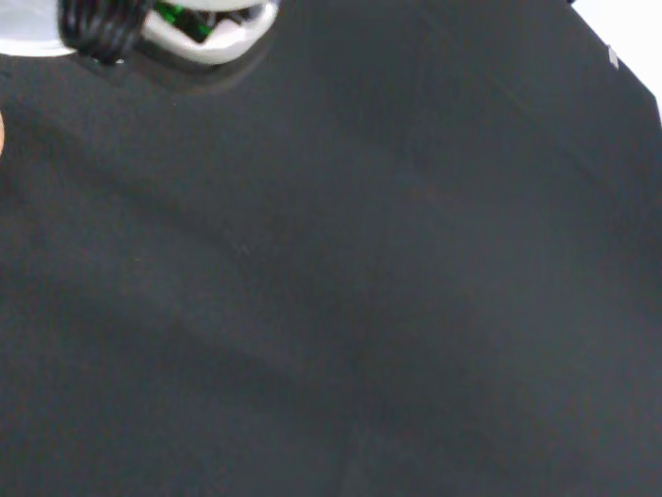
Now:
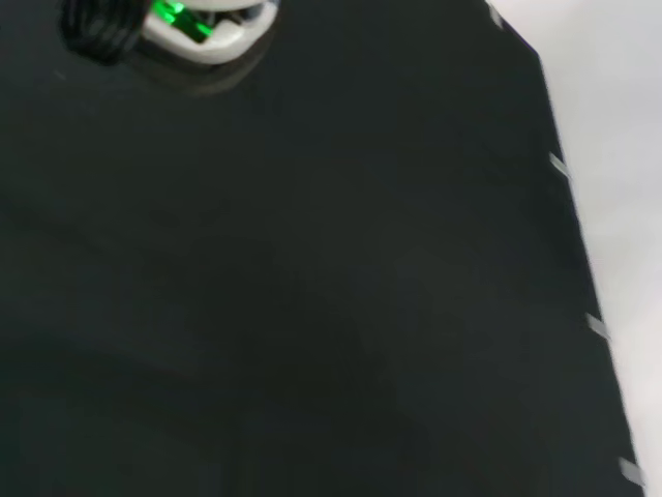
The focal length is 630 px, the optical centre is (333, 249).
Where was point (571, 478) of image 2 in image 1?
out of view
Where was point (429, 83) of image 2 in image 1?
[543, 116]
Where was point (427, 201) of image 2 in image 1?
[537, 234]
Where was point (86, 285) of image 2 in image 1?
[220, 285]
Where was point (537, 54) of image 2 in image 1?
[654, 97]
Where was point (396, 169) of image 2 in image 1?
[508, 199]
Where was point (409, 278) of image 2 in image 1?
[517, 310]
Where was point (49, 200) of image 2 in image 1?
[193, 203]
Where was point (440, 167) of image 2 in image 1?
[551, 200]
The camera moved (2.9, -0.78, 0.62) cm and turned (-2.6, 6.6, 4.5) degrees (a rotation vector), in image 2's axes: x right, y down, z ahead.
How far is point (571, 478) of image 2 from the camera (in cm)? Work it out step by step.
Same point in image 1: out of view, so can't triangulate
Estimated depth ≈ 57.7 cm
